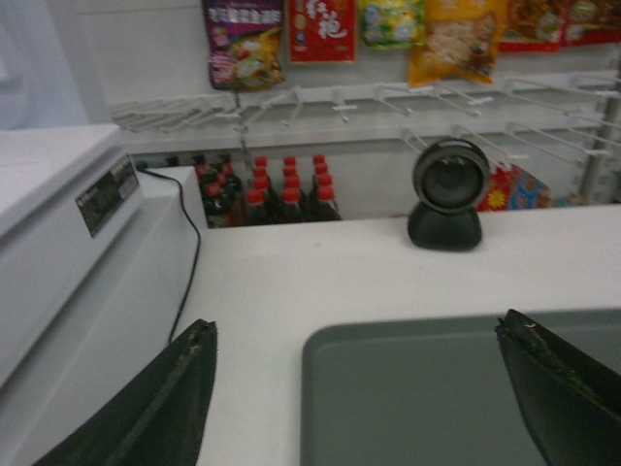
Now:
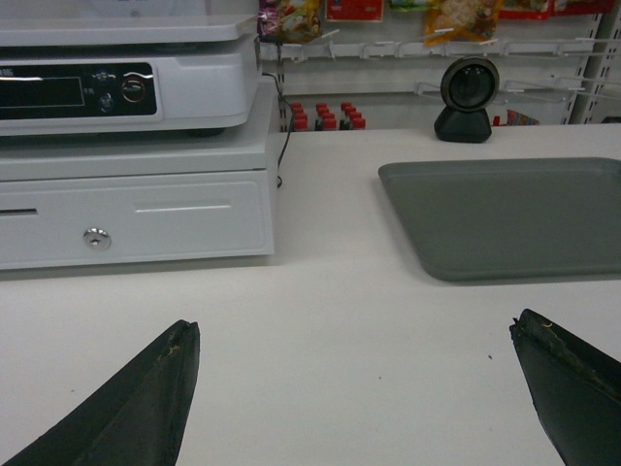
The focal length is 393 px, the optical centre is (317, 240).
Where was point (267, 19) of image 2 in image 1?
[219, 65]
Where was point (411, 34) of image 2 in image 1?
[394, 72]
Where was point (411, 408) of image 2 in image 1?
out of view
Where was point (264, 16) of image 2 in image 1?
[215, 61]
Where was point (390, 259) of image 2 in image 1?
out of view
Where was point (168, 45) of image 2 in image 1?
out of view
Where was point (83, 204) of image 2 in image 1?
out of view
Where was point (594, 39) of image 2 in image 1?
[616, 70]
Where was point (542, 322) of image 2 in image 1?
on the gripper
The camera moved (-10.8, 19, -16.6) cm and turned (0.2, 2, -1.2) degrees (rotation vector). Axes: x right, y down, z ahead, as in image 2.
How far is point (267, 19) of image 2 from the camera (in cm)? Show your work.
Match in image 1: (219, 65)
Lens distortion: small
Corrected for the turn = (219, 65) rotated by (-0.2, -2, 1.2) degrees = (208, 63)
Shift in x = 208 - 267 = -59 px
Pixels from centre = 208 - 317 = -109 px
Depth = (focal length × move right - pixels from centre × move ahead) / shift = (393 × (-10.8) - (-109) × (-16.6)) / (-59) = (-4244.4 - 1809.4) / (-59) = -6053.8 / (-59) = 102.6 cm
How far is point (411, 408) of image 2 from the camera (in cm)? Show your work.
Match in image 1: out of view, so can't triangulate
Estimated depth ≈ 23.6 cm
